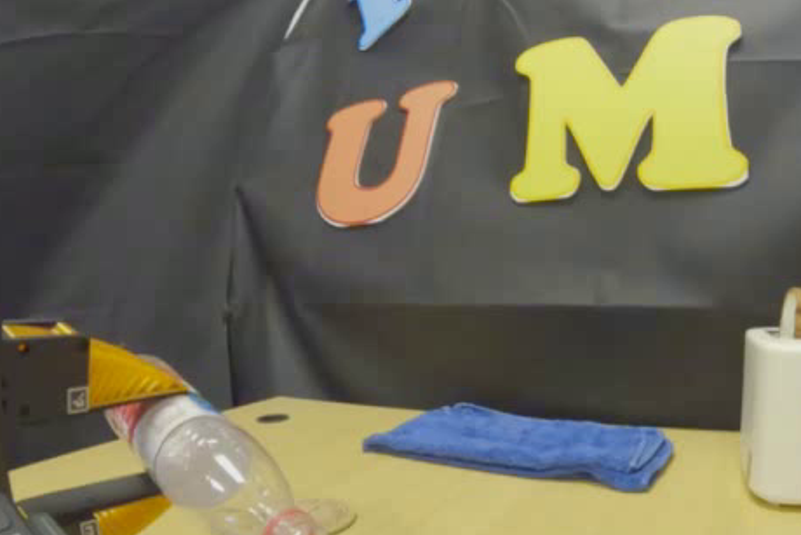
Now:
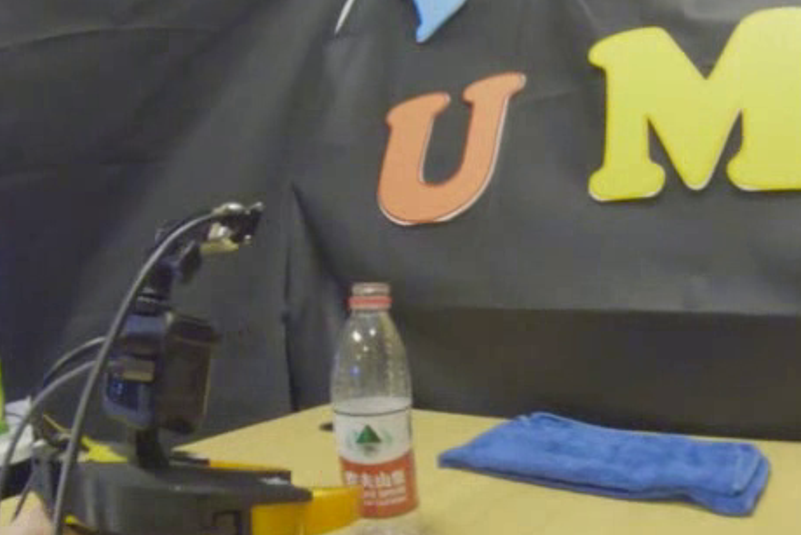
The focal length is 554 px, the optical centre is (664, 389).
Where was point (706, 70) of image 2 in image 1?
[621, 77]
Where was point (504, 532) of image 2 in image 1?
[416, 505]
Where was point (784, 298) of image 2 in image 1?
[687, 291]
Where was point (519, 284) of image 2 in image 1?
[444, 282]
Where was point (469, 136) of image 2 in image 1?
[402, 141]
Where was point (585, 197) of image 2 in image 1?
[507, 199]
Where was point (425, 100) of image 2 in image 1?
[364, 106]
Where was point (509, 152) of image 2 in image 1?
[438, 156]
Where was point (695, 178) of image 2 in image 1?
[607, 179]
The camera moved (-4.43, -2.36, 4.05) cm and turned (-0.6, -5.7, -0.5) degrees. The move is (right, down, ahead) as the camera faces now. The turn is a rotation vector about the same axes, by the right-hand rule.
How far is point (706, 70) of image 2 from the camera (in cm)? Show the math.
Same point in image 1: (621, 77)
Lens distortion: too large to triangulate
Depth: about 62.5 cm
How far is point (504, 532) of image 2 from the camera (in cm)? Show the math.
Same point in image 1: (416, 505)
Lens distortion: too large to triangulate
Depth: about 44.0 cm
